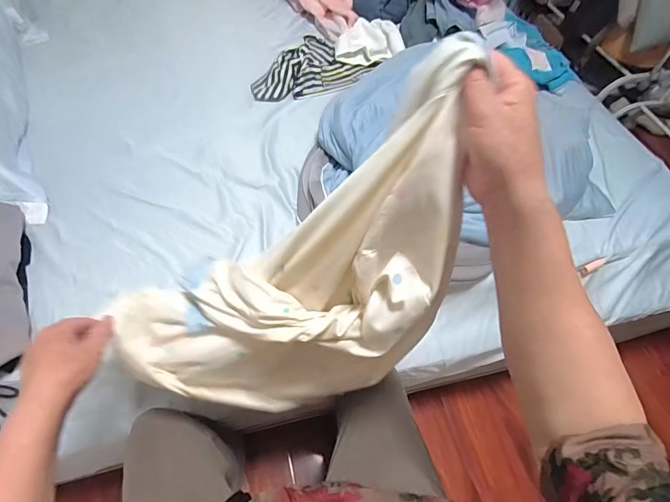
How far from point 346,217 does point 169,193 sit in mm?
575

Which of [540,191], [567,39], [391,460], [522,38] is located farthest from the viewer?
[567,39]

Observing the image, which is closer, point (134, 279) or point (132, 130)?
point (134, 279)

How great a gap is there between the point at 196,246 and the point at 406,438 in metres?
0.506

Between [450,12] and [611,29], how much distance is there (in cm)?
115.9

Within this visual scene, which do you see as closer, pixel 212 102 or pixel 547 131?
pixel 547 131

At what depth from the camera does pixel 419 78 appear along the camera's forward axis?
0.312 meters

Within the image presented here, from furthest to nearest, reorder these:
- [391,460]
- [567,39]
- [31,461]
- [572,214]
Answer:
[567,39] → [572,214] → [391,460] → [31,461]

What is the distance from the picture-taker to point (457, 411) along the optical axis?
1.030m

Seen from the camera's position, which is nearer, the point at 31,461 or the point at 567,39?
the point at 31,461

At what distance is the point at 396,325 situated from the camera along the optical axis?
0.391m

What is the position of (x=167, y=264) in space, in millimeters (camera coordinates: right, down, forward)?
(-316, 25, 720)

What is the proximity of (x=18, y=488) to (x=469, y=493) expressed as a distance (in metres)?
0.942

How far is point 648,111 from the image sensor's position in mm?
1641

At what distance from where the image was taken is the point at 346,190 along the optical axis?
1.205 feet

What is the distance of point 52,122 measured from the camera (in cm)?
89.2

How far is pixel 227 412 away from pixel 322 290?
1.331ft

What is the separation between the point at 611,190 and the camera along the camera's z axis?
882 mm

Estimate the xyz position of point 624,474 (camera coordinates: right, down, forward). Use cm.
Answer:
(19.3, 14.9, 25.5)

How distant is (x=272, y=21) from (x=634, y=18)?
1518 mm

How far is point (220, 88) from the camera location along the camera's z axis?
1023 mm

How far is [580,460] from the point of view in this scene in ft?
0.896

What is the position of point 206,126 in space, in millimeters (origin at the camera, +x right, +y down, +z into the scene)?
(-314, -304, 932)
